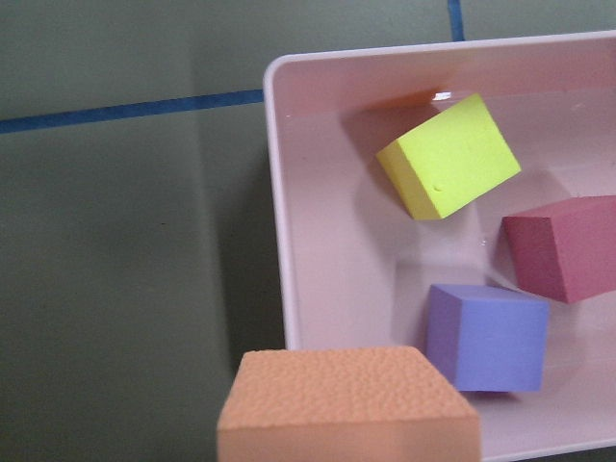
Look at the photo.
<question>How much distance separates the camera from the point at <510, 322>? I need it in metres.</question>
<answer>0.300 m.</answer>
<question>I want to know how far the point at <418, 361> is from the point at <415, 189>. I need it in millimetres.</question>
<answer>204 mm.</answer>
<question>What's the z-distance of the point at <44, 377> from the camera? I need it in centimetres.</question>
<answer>33.9 cm.</answer>
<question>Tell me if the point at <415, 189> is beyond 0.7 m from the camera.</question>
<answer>No.</answer>
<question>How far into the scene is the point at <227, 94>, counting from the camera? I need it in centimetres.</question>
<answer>34.1 cm.</answer>
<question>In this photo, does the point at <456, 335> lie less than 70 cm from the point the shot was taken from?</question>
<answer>Yes.</answer>
